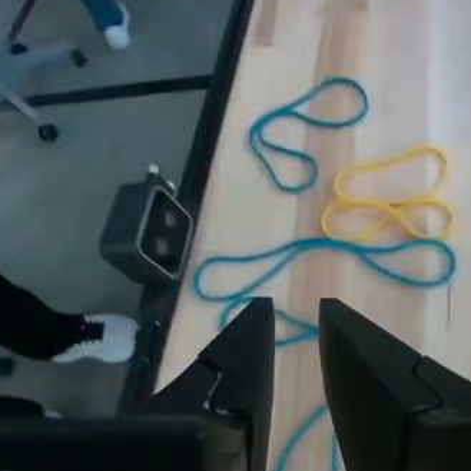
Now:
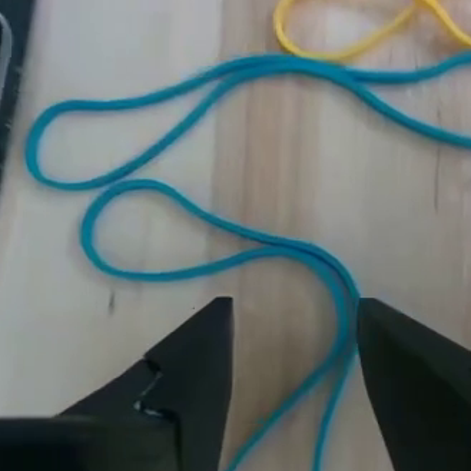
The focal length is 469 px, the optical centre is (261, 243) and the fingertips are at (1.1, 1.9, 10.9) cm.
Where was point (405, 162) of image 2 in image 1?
[384, 291]
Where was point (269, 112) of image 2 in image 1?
[318, 264]
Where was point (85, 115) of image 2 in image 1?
[224, 263]
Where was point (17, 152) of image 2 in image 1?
[189, 280]
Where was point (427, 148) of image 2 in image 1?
[395, 284]
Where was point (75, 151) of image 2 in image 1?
[218, 281]
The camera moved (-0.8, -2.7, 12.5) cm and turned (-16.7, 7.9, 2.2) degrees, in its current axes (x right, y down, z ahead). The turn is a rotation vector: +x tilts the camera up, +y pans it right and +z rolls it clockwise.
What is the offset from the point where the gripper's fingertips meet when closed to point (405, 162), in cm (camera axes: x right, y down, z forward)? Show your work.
In image 1: (384, 291)
Lens distortion: small
With the camera's turn undone = (384, 291) rotated by (16.7, -7.9, -2.2) degrees = (317, 150)
Parallax in x = 317 - 405 = -88 px
Pixels from centre = 317 - 261 = 56 px
Depth = (focal length * move right - pixels from centre * move ahead) / parallax = (469 * (-0.8) - 56 * 12.5) / (-88) = (-375.2 - 700) / (-88) = -1075.2 / (-88) = 12.2 cm
Right of the camera = (x - centre x) * depth / focal length = (405 - 261) * 12.2 / 469 = 3.7 cm
Down from the camera = (y - centre y) * depth / focal length = (162 - 243) * 12.2 / 469 = -2.1 cm
Offset = (right, down, depth) - fingertips = (3.7, -2.1, 12.2) - (1.1, 1.9, 10.9) = (2.6, -4.0, 1.3) cm
Between the fingers? no
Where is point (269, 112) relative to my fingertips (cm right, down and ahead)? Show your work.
In image 1: (318, 264)
Lens distortion: small
With the camera's turn undone = (318, 264) rotated by (16.7, -7.9, -2.2) degrees = (251, 124)
Parallax in x = 251 - 269 = -18 px
Pixels from centre = 251 - 261 = -10 px
Depth = (focal length * move right - pixels from centre * move ahead) / parallax = (469 * (-0.8) - (-10) * 12.5) / (-18) = (-375.2 - (-125)) / (-18) = -250.2 / (-18) = 13.9 cm
Right of the camera = (x - centre x) * depth / focal length = (269 - 261) * 13.9 / 469 = 0.2 cm
Down from the camera = (y - centre y) * depth / focal length = (112 - 243) * 13.9 / 469 = -3.9 cm
Offset = (right, down, depth) - fingertips = (0.2, -3.9, 13.9) - (1.1, 1.9, 10.9) = (-0.9, -5.8, 3.0) cm
Between the fingers? no
